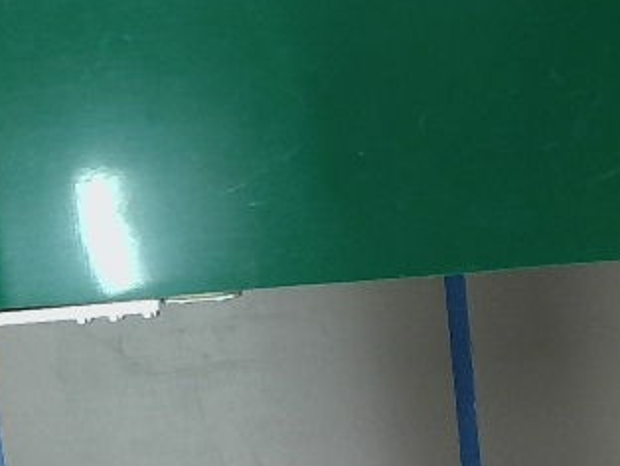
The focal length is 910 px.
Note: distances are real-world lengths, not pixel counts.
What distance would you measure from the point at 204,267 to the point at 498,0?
16.2 centimetres

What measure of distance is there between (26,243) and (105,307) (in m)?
0.043

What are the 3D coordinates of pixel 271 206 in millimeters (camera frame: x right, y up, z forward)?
(-16, 11, 379)

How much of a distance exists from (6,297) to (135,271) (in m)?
0.057

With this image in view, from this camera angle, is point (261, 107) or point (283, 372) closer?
point (261, 107)

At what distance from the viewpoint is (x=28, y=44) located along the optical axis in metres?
0.368

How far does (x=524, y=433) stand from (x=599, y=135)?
16.7cm

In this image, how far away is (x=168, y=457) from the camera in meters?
0.469

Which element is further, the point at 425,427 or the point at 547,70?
the point at 425,427

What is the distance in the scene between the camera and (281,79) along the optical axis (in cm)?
37.2

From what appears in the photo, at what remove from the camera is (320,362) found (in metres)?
0.461

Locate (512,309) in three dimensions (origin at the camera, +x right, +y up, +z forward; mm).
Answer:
(99, -37, 457)

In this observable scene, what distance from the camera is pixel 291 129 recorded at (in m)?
0.375

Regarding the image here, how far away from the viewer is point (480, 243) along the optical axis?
381mm

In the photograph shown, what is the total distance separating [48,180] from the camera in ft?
1.238

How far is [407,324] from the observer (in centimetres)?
45.8

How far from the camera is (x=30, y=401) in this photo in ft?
1.521

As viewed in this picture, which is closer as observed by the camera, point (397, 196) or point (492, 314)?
point (397, 196)

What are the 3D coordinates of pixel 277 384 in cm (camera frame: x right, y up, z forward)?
(-1.7, -7.5, 46.3)

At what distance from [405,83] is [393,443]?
7.52 inches
